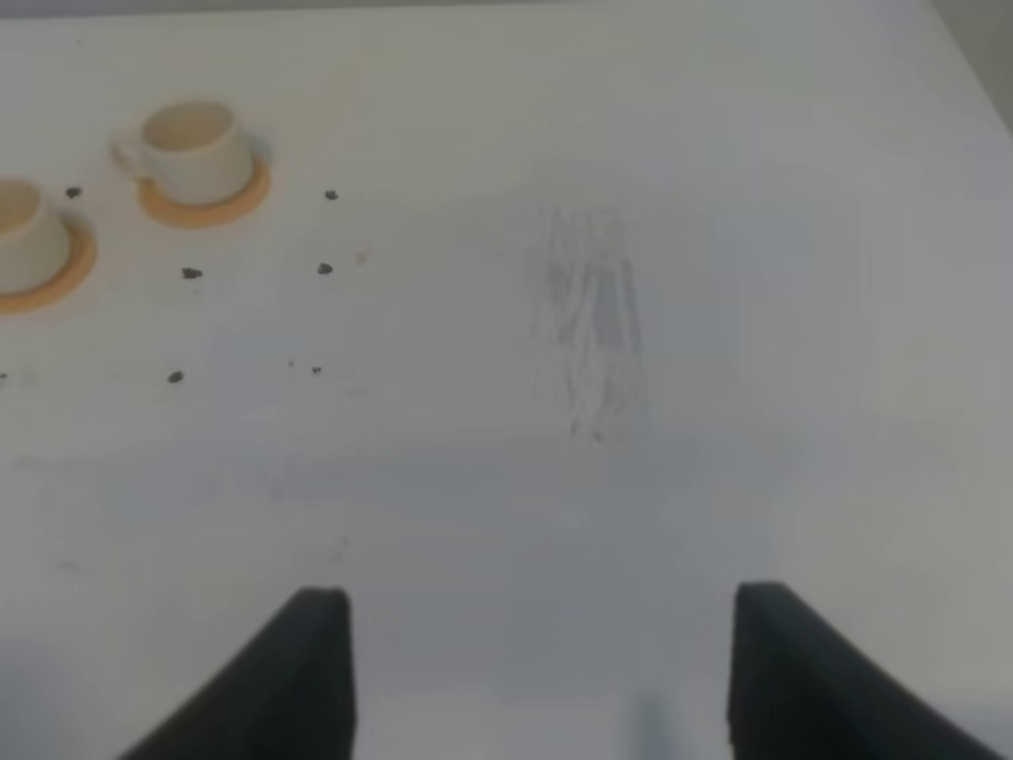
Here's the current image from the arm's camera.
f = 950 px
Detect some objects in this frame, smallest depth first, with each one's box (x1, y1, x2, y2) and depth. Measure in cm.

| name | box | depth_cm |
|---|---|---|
| beige cup | [112, 101, 253, 206] | 51.4 |
| orange coaster | [0, 217, 97, 312] | 52.2 |
| orange coaster | [138, 157, 271, 228] | 54.9 |

